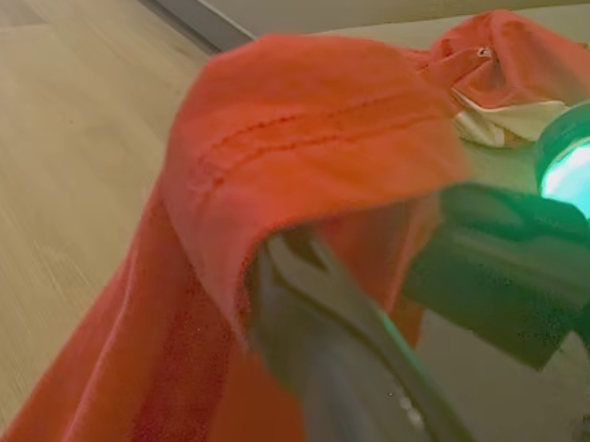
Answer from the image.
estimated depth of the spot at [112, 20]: 1.46 m
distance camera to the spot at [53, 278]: 0.83 m
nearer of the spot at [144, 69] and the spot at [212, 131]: The spot at [212, 131]
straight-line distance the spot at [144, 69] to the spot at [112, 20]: 0.24 m
